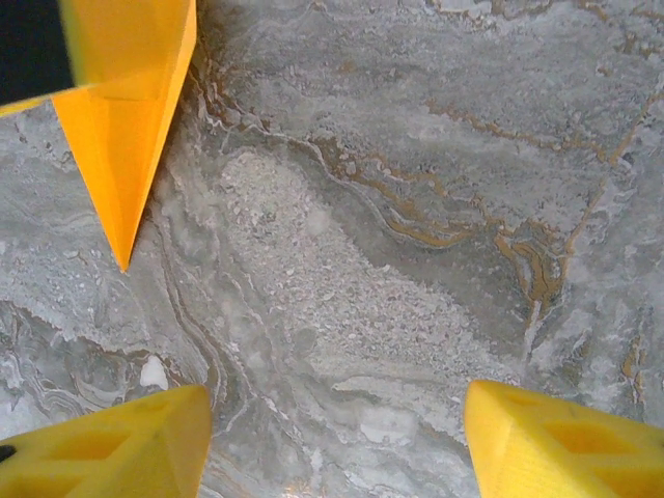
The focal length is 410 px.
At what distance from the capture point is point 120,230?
23.5cm

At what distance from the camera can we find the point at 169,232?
0.228 meters

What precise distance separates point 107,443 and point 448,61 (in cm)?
17.5

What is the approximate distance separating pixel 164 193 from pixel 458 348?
0.586 feet

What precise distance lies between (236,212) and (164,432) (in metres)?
0.148

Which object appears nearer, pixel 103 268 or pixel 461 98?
pixel 461 98

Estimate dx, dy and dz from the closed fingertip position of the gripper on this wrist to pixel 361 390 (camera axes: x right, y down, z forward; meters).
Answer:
(0.011, 0.025, 0.079)

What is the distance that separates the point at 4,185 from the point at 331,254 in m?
0.281

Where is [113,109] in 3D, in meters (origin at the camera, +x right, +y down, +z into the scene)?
(-0.126, -0.081, 0.231)

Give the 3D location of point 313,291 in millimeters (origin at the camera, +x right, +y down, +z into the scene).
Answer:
(-9, 19, 186)

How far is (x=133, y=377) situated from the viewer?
0.229 metres

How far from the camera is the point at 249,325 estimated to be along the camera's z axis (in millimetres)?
199

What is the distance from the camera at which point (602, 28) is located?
0.483ft

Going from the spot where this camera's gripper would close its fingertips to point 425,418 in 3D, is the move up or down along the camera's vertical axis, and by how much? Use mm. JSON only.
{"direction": "down", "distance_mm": 32}

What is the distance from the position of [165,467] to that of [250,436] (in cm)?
13.1

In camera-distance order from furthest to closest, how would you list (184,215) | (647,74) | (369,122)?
(184,215), (369,122), (647,74)

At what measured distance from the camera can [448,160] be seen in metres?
0.166

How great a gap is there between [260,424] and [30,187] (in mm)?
245

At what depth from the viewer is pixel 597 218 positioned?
142 millimetres

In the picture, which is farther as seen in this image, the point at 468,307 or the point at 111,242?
the point at 111,242

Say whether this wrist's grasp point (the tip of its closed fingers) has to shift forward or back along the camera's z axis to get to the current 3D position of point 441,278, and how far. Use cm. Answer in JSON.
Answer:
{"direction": "forward", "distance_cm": 6.9}

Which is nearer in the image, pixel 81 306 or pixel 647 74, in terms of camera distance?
pixel 647 74

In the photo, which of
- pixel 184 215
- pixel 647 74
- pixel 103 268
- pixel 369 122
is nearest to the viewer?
pixel 647 74

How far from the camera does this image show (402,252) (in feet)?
0.560

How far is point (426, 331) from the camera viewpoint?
16.3cm

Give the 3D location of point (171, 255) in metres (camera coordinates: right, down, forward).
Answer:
(-0.090, 0.003, 0.225)

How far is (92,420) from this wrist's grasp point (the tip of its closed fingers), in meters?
0.049
